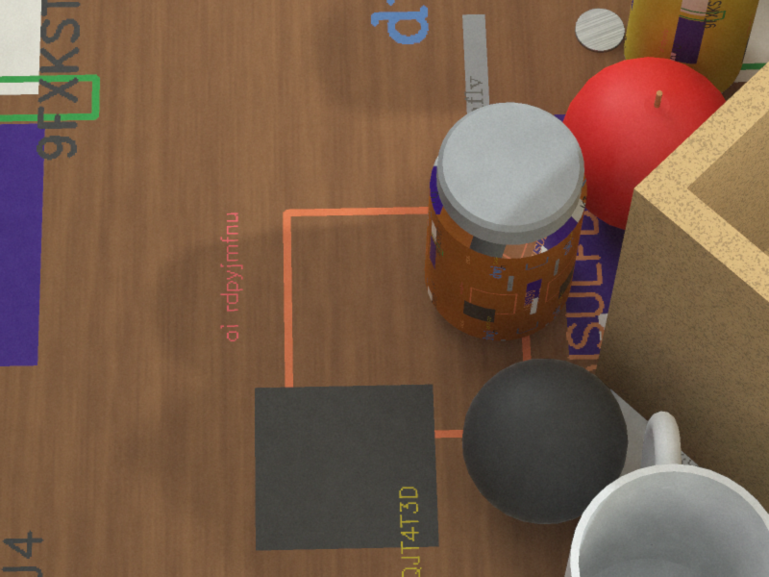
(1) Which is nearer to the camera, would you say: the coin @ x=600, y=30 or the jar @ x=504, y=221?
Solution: The jar is nearer the lens.
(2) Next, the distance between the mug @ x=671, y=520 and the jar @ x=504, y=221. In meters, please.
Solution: Roughly 0.134 m.
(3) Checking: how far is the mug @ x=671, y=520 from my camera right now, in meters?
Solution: About 1.044 m from the camera.
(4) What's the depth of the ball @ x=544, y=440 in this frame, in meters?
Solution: It's roughly 1.042 m from the lens.
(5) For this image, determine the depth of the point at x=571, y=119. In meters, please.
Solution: It's about 1.120 m away.
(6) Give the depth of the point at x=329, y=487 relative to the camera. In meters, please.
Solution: It's roughly 1.101 m from the lens.
